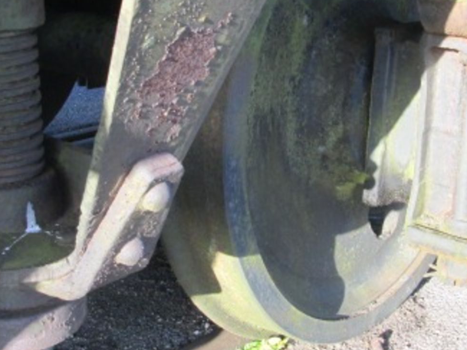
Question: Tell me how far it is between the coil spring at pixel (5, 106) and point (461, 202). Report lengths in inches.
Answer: 34.9 inches or so.

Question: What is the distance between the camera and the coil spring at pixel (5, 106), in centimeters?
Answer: Somewhere near 200.8 centimeters.

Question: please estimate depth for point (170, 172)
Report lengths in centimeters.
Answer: I'd estimate 171.0 centimeters.

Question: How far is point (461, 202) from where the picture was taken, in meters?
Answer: Looks like 2.273 meters.

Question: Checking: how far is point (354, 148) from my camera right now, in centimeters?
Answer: Estimated at 251.2 centimeters.

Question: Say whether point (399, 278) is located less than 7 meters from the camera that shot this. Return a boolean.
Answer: true

